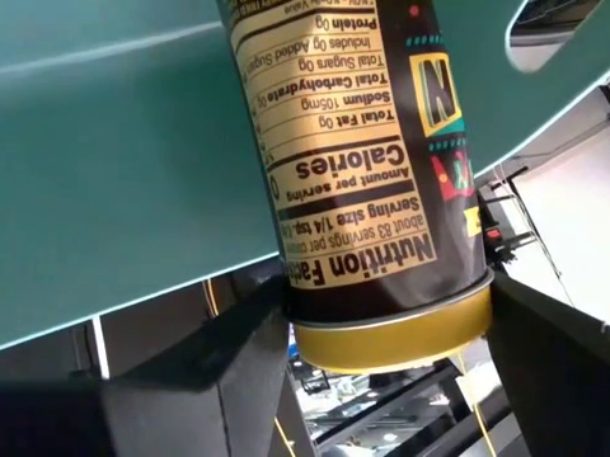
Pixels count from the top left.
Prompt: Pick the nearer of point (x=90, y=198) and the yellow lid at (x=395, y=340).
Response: The yellow lid at (x=395, y=340) is closer.

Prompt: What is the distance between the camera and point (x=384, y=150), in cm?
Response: It's about 8.7 centimeters away.

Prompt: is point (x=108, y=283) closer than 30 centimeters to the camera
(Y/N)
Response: Y.

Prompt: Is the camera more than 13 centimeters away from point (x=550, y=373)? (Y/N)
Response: N.

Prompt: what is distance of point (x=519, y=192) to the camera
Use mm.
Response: Approximately 4297 millimeters.

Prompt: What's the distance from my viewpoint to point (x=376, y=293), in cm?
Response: It's 8.7 centimeters away.

